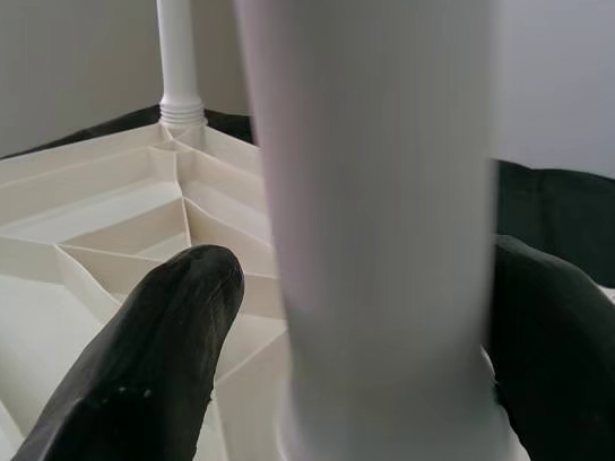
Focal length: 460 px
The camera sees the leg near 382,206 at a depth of 0.06 metres.
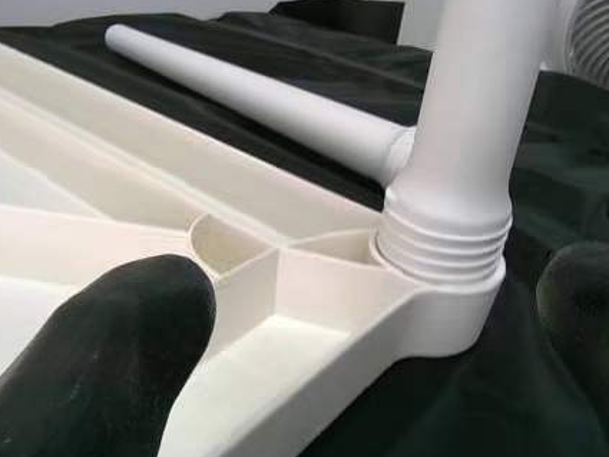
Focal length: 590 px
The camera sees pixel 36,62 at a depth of 0.38 metres.
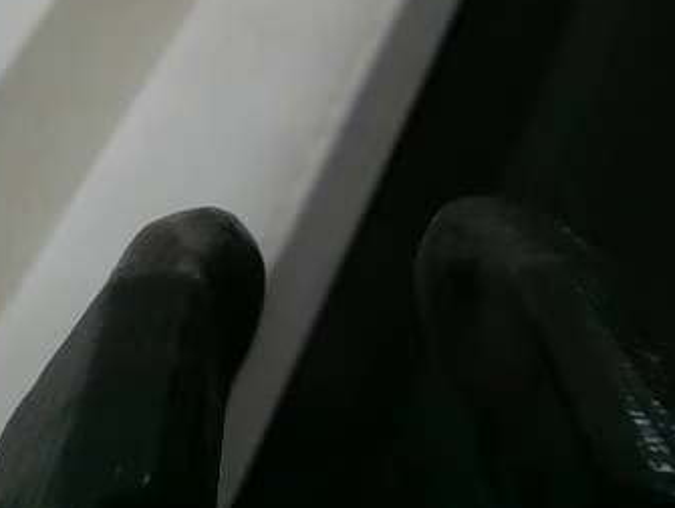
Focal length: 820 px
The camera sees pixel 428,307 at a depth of 0.10 metres.
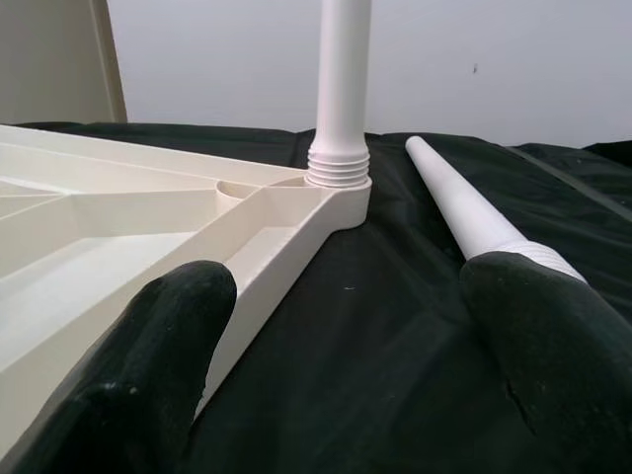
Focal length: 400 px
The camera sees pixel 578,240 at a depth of 0.30 metres.
